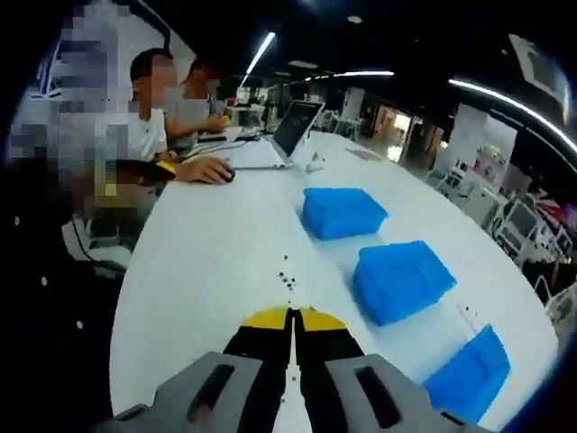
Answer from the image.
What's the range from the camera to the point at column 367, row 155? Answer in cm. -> approximately 107.5 cm
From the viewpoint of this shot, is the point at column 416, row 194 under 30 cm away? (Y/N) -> N
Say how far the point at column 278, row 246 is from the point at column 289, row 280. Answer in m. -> approximately 0.075 m
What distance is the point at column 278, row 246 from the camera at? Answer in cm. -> approximately 33.3 cm
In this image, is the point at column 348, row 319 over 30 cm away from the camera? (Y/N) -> N
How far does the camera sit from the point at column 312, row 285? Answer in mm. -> approximately 272 mm
